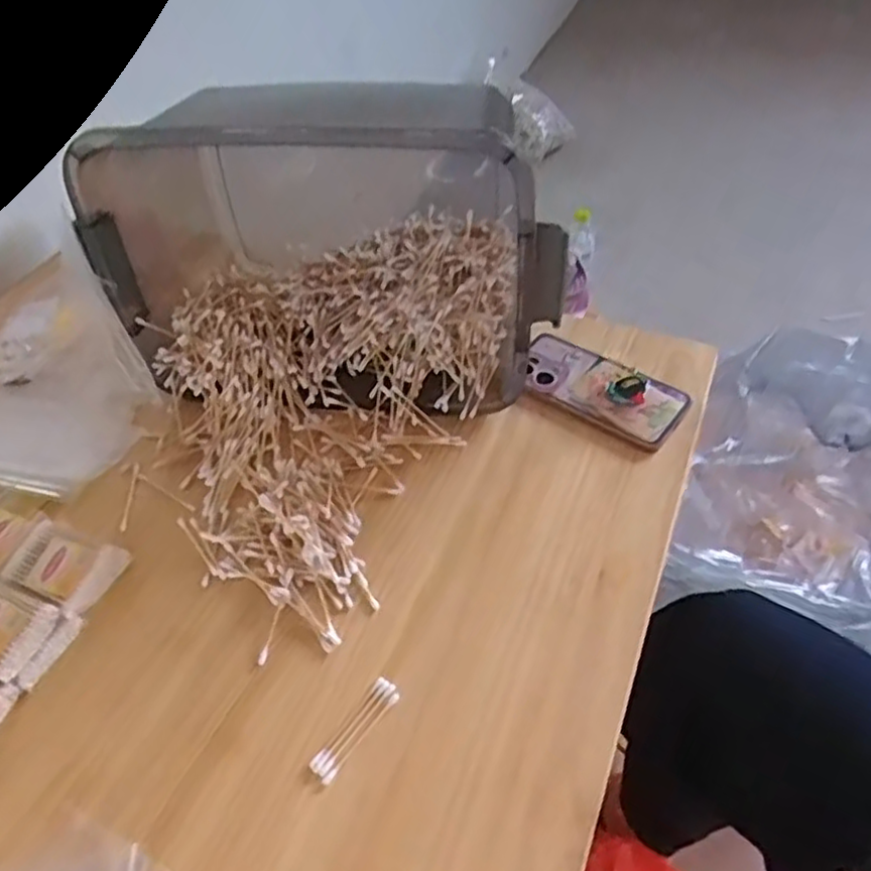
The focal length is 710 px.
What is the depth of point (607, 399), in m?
0.645
